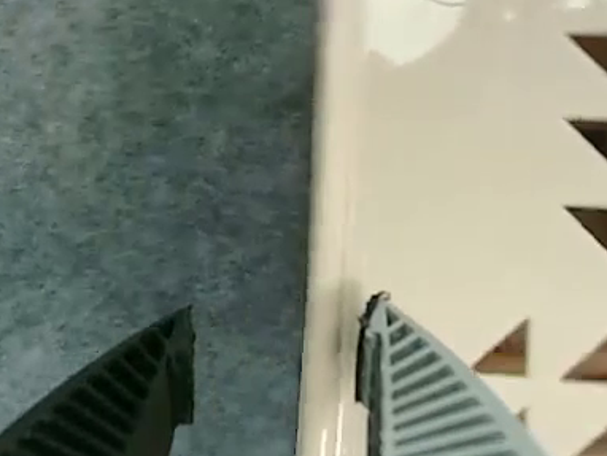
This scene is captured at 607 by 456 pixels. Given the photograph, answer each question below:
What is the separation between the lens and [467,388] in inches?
4.20

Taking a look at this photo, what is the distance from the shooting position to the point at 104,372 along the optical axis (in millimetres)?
108

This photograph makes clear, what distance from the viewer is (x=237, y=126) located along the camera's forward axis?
19.1 cm

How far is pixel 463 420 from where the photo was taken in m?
0.100

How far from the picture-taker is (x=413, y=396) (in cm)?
10.4

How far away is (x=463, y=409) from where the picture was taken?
0.102 meters

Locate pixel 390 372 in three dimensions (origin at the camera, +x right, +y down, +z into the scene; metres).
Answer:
(0.013, 0.022, 0.110)

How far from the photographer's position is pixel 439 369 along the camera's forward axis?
0.364 ft

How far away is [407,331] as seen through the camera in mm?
121

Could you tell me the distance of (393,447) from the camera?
94 mm
